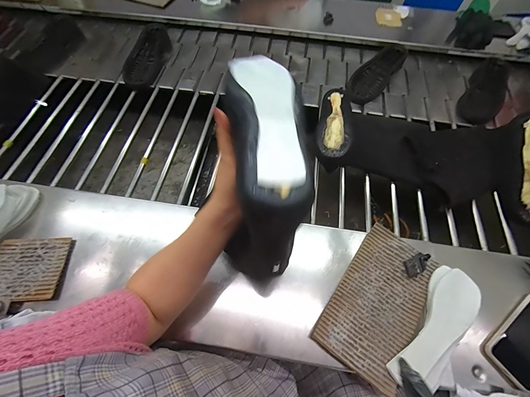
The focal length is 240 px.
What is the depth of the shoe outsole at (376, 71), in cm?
77.7
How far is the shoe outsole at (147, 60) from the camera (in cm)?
81.2
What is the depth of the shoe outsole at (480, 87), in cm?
74.0
